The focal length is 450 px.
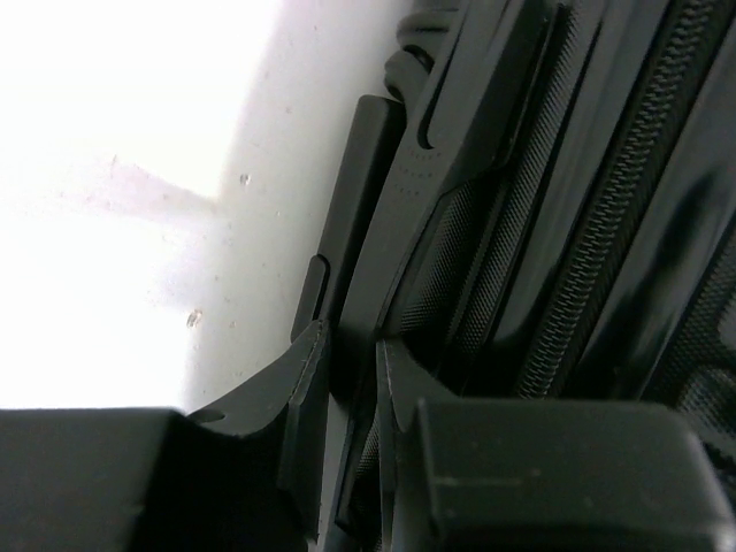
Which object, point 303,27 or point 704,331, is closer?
point 704,331

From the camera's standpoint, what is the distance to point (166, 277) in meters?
0.156

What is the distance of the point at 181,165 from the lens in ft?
0.480

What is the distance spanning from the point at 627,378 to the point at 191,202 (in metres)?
0.134

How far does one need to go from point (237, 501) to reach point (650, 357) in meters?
0.086

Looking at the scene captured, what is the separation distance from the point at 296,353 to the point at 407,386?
35 mm

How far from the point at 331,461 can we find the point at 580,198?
0.328 feet

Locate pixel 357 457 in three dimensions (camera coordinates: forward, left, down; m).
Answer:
(0.133, -0.002, 0.052)

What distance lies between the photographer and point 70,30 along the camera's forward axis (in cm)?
11.9

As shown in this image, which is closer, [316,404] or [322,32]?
[316,404]

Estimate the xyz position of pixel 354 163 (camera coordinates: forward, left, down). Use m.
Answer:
(0.149, -0.001, -0.037)

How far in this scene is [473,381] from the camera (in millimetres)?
128

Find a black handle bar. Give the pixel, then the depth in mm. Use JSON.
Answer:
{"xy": [359, 173], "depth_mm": 147}

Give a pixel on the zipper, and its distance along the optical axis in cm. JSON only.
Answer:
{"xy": [627, 196], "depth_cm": 9.8}

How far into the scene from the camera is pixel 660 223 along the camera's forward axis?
0.094 metres

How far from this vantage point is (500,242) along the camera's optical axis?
0.388ft

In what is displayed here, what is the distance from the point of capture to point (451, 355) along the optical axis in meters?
0.132

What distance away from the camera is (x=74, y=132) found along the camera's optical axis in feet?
0.415
